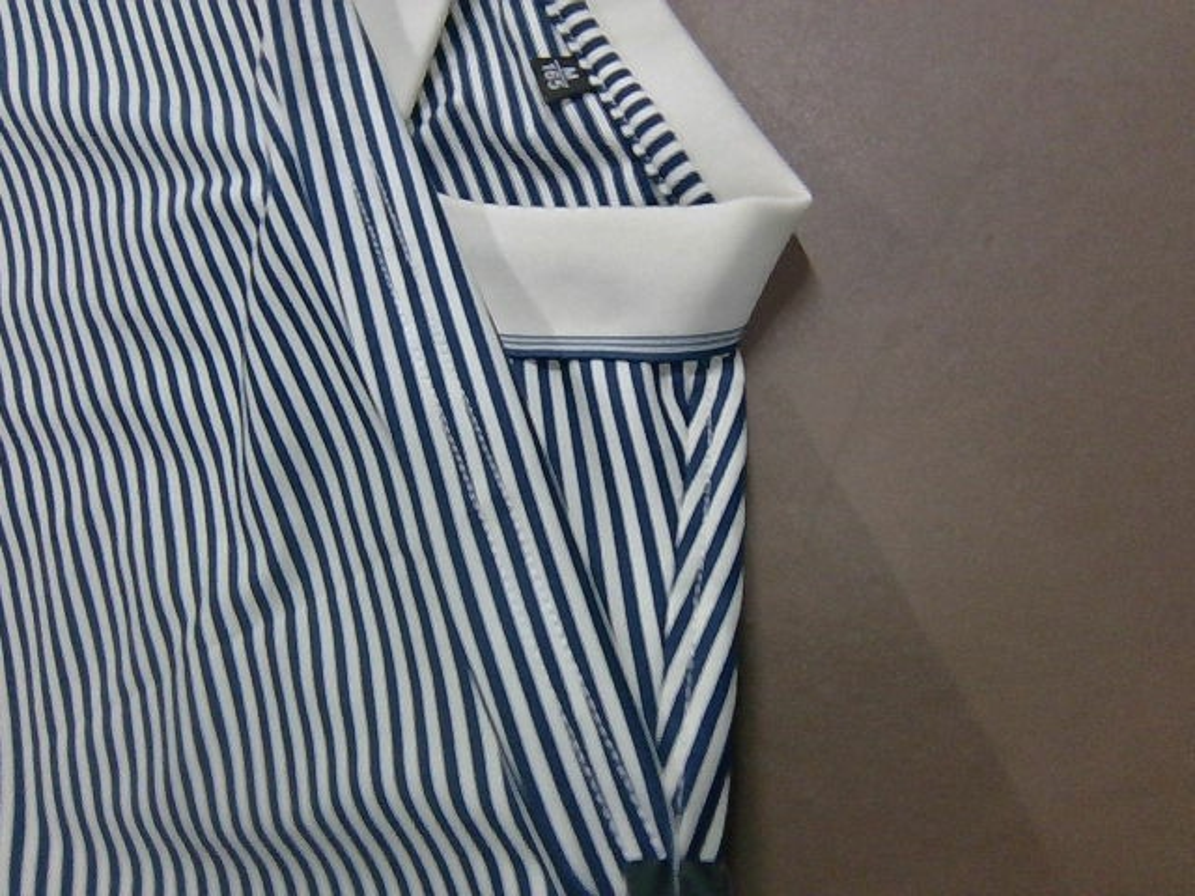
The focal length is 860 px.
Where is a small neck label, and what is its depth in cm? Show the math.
Pixel: (562, 79)
Edge pixels: (538, 83), (581, 69)
Size in pixels = √((581 − 538)² + (83 − 69)²) = 45 px
Physical size ≈ 1.4 cm
Distance = focal length × physical size / size in pixels = 860 × 1.4 / 45 = 26.8 cm
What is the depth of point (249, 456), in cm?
28.3
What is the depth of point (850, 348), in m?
0.24
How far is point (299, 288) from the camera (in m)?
0.28
